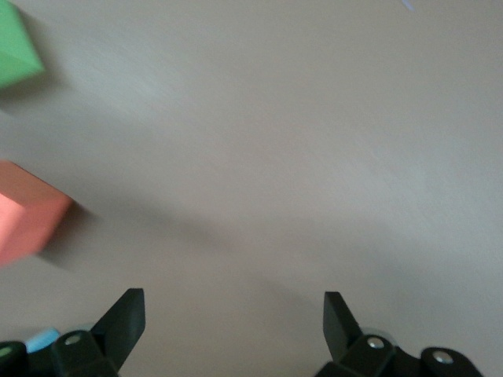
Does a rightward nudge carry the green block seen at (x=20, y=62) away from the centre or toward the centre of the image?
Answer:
Toward the centre
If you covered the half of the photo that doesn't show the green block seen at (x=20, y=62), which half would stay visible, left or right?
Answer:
Left
